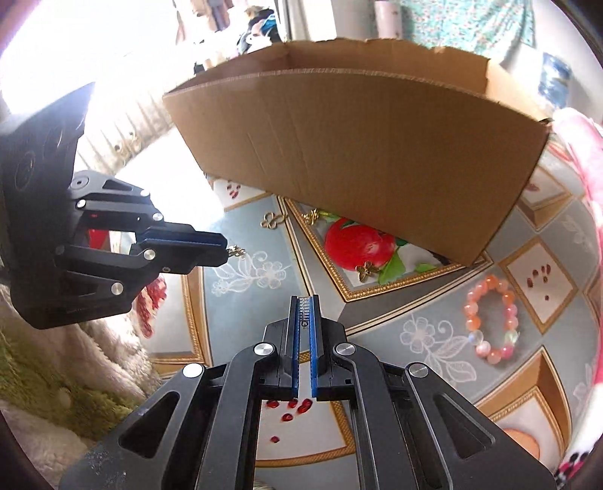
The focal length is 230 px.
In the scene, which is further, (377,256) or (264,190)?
(264,190)

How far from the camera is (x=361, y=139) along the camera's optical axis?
4.24 inches

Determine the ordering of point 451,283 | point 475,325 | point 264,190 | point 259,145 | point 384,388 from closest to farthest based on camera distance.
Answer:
point 384,388
point 475,325
point 451,283
point 259,145
point 264,190

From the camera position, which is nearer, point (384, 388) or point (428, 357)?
point (384, 388)

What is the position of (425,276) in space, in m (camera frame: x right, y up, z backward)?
(0.079, -0.019, -0.140)

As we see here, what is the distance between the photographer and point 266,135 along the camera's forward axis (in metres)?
0.144

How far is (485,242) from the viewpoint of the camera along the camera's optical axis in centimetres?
10.9

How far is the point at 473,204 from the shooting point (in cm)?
9.7

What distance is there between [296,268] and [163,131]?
2.581 m

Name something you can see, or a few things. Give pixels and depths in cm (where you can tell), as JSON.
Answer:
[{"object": "small charm", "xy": [312, 216], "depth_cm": 18.4}, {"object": "printed red pomegranate", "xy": [358, 243], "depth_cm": 16.4}, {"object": "flower charm", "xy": [367, 270], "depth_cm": 15.0}, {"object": "pink bead bracelet", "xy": [490, 320]}]

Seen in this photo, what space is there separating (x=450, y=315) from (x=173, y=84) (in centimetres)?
265.4

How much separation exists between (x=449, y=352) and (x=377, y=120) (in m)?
0.133

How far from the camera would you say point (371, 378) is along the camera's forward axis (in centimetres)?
6.6

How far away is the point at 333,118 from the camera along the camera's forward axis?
10.5 centimetres

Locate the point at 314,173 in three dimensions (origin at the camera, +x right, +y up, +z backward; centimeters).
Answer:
(0.4, 5.1, -15.3)

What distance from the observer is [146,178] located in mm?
302

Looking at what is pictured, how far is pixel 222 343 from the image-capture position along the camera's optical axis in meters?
0.137

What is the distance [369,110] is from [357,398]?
0.114 metres
